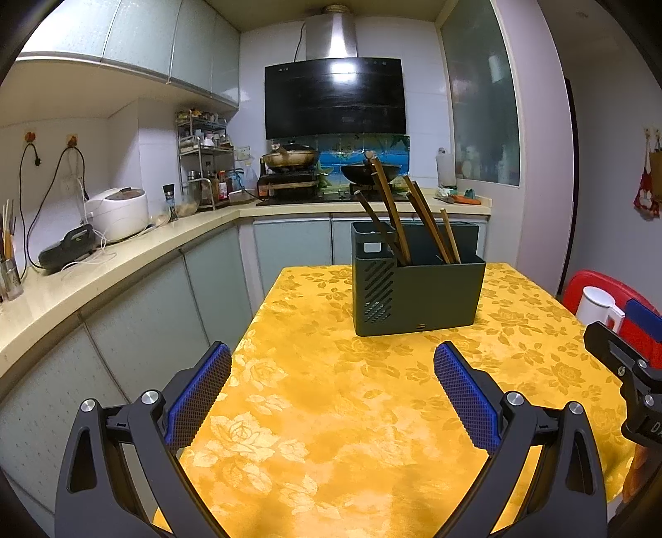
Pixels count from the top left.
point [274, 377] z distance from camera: 12.2 in
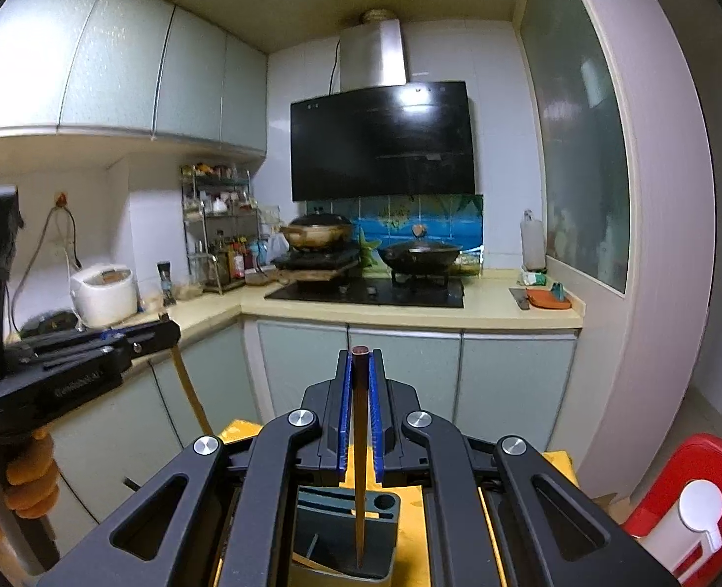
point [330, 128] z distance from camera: 49.1 in
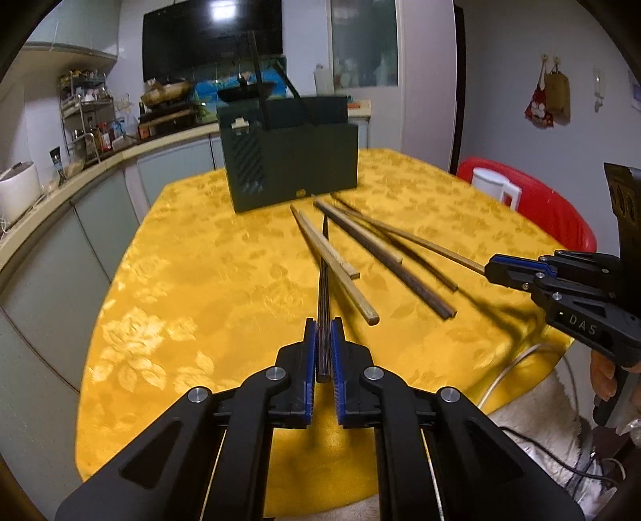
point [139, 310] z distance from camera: 7.7 in
